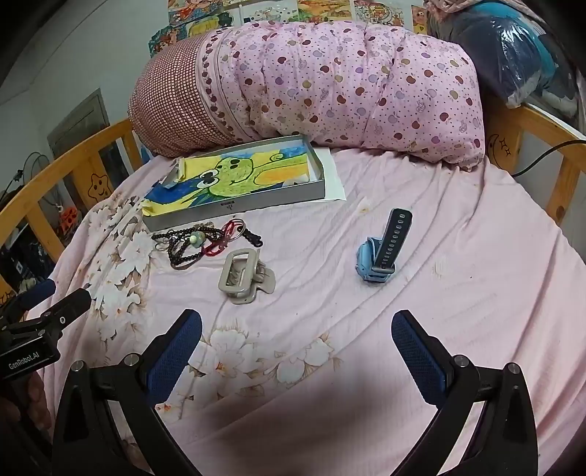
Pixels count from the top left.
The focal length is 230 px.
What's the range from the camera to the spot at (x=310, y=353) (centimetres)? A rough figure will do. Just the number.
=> 19
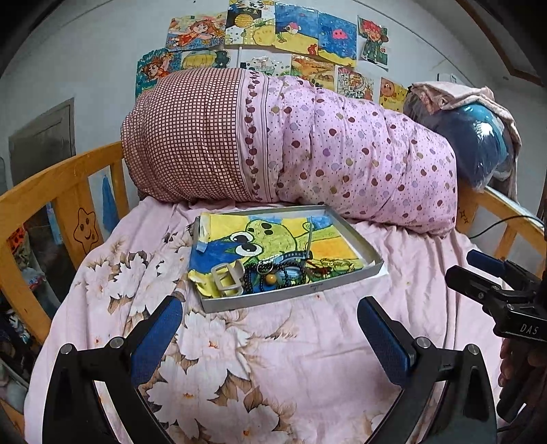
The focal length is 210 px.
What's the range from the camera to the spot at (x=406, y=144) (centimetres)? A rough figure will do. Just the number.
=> 46
